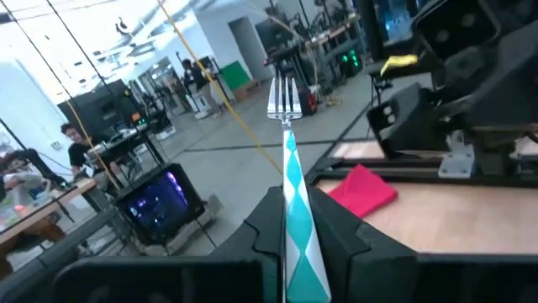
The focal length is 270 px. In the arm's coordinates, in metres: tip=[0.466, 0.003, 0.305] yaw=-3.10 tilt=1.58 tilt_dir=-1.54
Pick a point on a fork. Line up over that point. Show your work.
Fork: at (307, 283)
Where the gripper would land: (296, 201)
Error right in the picture ≈ -0.001 m
Error up in the picture ≈ -0.040 m
Picture right, in the arm's axes = (cos(yaw), sin(yaw)) = (cos(-3.10), sin(-3.10)) = (-0.999, -0.042)
Picture up, in the arm's axes = (-sin(yaw), cos(yaw)) = (0.042, -0.999)
Move = error right · picture right + error up · picture up = -0.001 · (-0.999, -0.042) + (-0.040) · (0.042, -0.999) = (-0.001, 0.040) m
Target = tip + move = (0.466, 0.003) + (-0.001, 0.040) = (0.465, 0.043) m
Length of the move = √((-0.001)² + 0.040²) = 0.040 m
Lined up before moving (within 0.02 m)? 0.040 ≥ 0.02, so no
